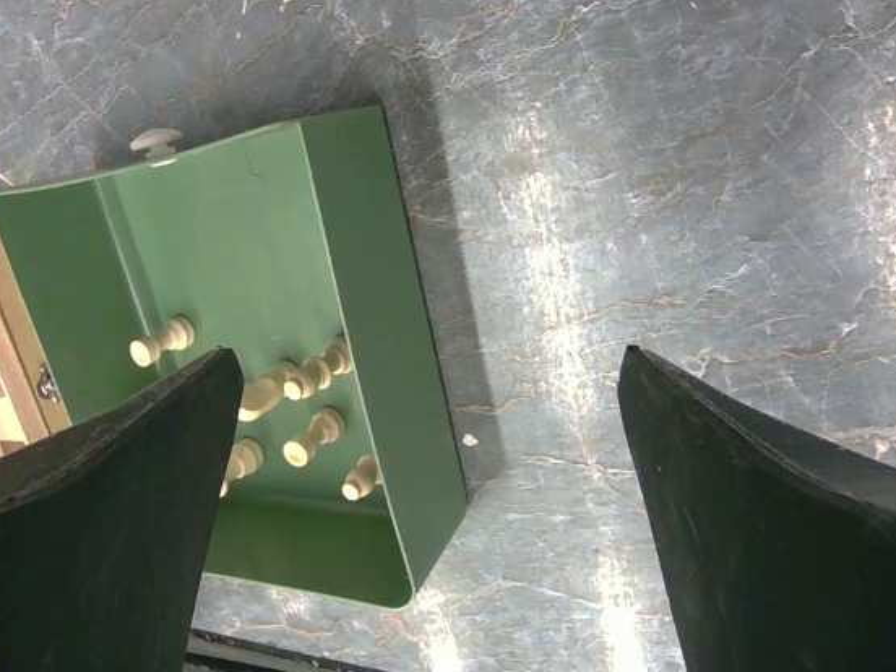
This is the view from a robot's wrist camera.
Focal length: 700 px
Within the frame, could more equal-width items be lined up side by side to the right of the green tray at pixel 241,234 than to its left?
yes

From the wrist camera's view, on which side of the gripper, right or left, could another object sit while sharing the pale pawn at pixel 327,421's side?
left

